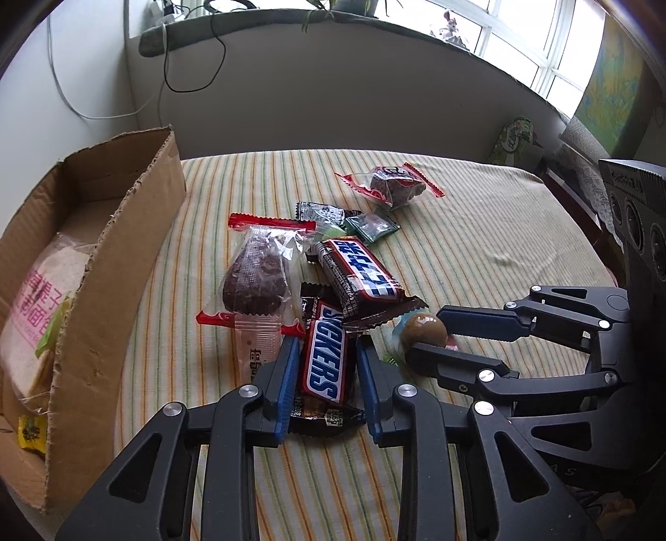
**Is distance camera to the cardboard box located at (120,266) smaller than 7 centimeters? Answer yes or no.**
No.

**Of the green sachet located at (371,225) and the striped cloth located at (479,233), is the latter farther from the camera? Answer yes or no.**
Yes.

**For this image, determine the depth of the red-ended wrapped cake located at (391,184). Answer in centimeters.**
18.5 centimeters.

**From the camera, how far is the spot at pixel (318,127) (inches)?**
22.4 inches.

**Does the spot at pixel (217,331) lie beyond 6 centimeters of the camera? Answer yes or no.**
Yes.

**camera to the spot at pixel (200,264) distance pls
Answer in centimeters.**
15.4 centimeters.

